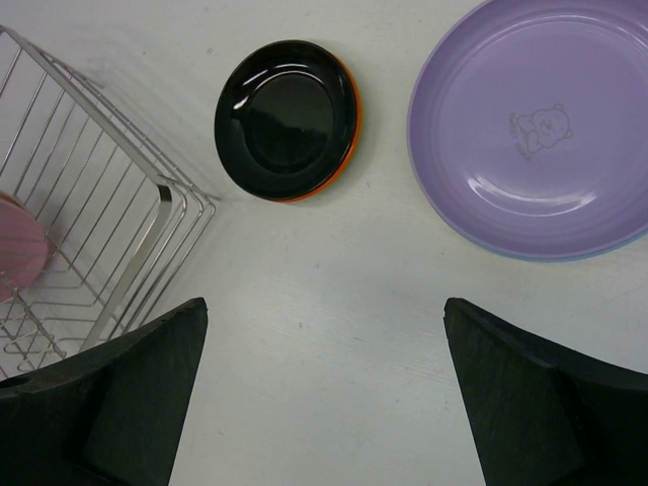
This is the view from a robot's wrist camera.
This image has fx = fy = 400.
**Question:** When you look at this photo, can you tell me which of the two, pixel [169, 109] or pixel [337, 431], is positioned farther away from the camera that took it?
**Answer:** pixel [169, 109]

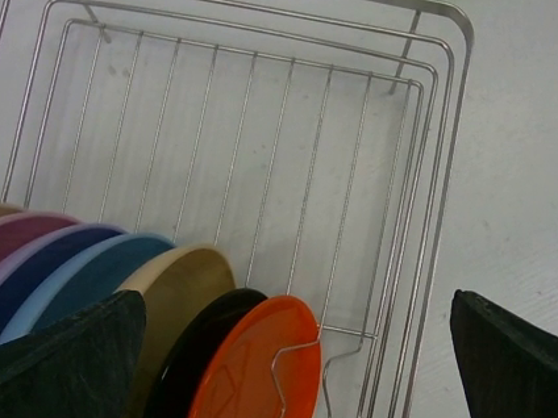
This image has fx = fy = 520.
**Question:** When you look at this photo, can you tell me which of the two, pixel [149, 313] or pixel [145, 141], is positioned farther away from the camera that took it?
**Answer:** pixel [145, 141]

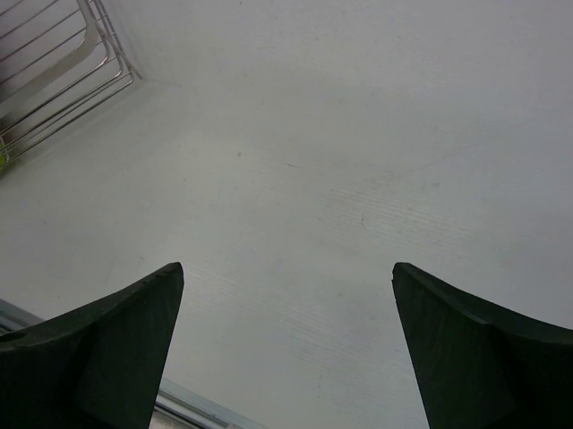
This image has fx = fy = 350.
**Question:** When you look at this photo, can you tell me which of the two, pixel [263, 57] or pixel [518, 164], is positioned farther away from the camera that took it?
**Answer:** pixel [263, 57]

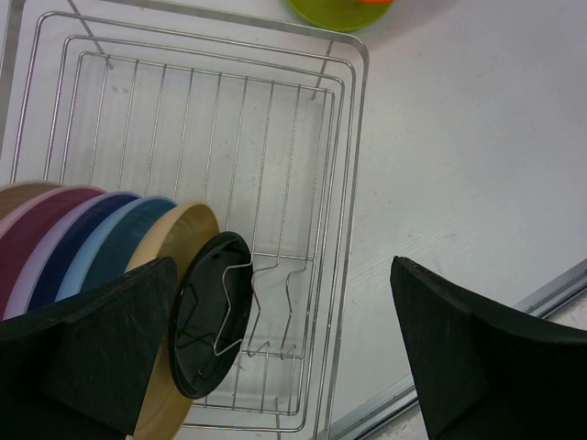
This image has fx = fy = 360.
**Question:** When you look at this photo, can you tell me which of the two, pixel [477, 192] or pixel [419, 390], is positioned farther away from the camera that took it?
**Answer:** pixel [477, 192]

